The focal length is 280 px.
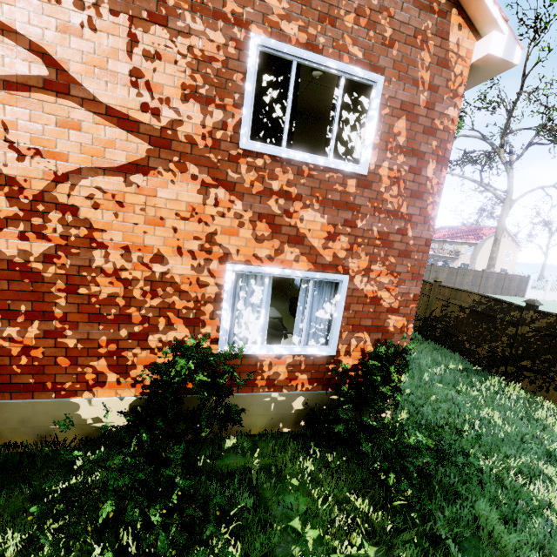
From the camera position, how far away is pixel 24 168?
326cm

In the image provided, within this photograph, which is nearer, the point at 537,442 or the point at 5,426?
the point at 5,426

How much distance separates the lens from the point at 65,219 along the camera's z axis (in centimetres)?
346

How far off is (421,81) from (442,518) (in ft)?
20.2

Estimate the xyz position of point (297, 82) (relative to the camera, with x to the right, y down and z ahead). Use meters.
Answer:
(0.27, -2.82, 4.00)

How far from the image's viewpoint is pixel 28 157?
3252 millimetres

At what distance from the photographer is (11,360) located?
360 centimetres

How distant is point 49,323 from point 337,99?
5.03m

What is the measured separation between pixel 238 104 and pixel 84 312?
345cm

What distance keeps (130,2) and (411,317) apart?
601cm

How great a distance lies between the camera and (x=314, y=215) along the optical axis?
4.28 m

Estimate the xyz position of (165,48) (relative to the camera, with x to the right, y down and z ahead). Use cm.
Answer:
(-137, -281, 339)

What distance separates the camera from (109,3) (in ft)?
10.4

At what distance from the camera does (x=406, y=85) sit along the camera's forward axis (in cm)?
427

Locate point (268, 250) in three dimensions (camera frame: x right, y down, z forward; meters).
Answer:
(-0.15, -0.43, 4.20)

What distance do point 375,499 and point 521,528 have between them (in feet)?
6.32

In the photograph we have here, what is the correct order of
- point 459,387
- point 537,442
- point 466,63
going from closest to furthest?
point 466,63 < point 537,442 < point 459,387

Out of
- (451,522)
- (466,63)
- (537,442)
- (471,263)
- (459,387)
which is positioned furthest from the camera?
(471,263)

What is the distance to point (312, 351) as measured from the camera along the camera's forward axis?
471cm

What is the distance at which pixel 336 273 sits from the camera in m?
4.57

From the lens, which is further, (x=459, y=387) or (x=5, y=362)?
(x=459, y=387)

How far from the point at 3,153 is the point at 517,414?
33.6 feet

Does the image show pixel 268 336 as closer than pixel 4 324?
No
